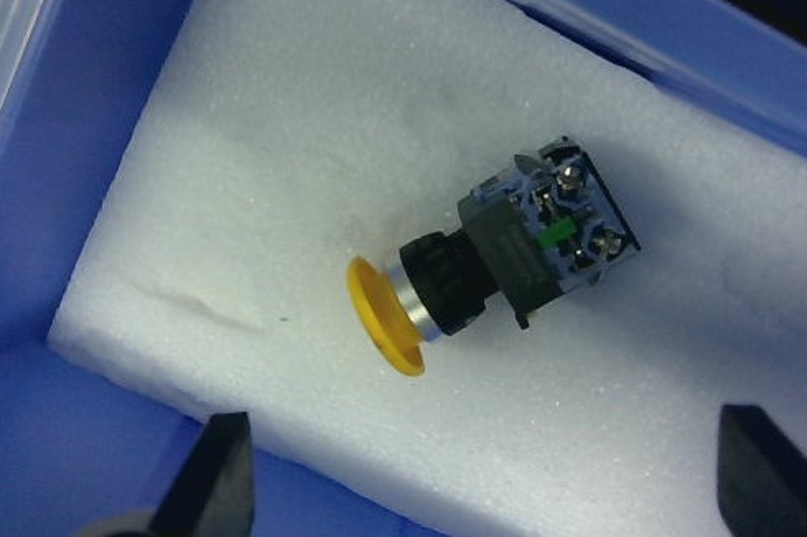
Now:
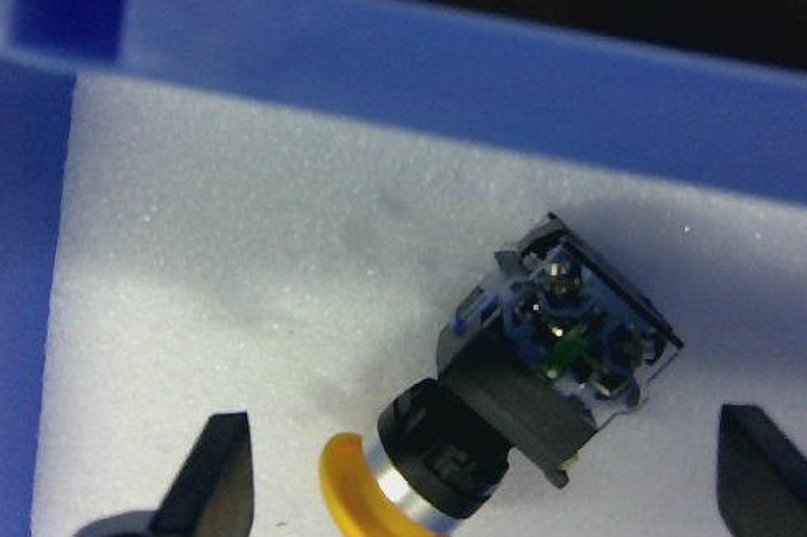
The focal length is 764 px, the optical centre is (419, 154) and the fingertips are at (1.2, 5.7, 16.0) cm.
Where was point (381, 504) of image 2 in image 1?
[392, 306]
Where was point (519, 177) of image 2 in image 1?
[548, 104]
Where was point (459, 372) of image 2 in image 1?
[479, 225]
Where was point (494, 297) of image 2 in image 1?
[517, 181]
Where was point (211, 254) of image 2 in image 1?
[296, 93]
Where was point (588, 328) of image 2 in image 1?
[577, 220]
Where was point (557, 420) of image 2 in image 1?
[538, 278]
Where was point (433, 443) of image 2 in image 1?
[446, 272]
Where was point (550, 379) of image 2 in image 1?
[543, 248]
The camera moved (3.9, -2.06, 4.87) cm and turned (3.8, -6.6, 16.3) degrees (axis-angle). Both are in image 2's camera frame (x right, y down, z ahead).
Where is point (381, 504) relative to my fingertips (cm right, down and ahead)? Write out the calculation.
Same point in image 1: (392, 306)
Lens distortion: small
Without the rotation = (392, 306) rotated by (-3.8, 6.6, -16.3) degrees = (531, 349)
Parallax in y = 349 - 504 = -155 px
Pixels from centre = 349 - 154 = 195 px
Depth = (focal length * move down - pixels from centre * move ahead) / parallax = (764 * (-2.06) - 195 * 4.87) / (-155) = (-1573.84 - 949.65) / (-155) = -2523.49 / (-155) = 16.3 cm
Right of the camera = (x - centre x) * depth / focal length = (381 - 419) * 16.3 / 764 = -0.8 cm
Down from the camera = (y - centre y) * depth / focal length = (504 - 154) * 16.3 / 764 = 7.5 cm
From the fingertips = (right, down, depth) - fingertips = (-0.8, 7.5, 16.3) - (1.2, 5.7, 16.0) = (-2.0, 1.8, 0.3) cm
Is that point where the fingertips would close? maybe
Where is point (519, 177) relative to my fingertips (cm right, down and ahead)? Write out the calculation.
Same point in image 1: (548, 104)
Lens distortion: small
Without the rotation = (548, 104) rotated by (-3.8, 6.6, -16.3) degrees = (626, 106)
Parallax in x = 626 - 519 = 107 px
Pixels from centre = 626 - 419 = 207 px
Depth = (focal length * move right - pixels from centre * move ahead) / parallax = (764 * 3.9 - 207 * 4.87) / 107 = (2979.6 - 1008.09) / 107 = 1971.51 / 107 = 18.4 cm
Right of the camera = (x - centre x) * depth / focal length = (519 - 419) * 18.4 / 764 = 2.4 cm
Down from the camera = (y - centre y) * depth / focal length = (177 - 154) * 18.4 / 764 = 0.6 cm
From the fingertips = (right, down, depth) - fingertips = (2.4, 0.6, 18.4) - (1.2, 5.7, 16.0) = (1.2, -5.1, 2.4) cm
Is that point where the fingertips would close? no
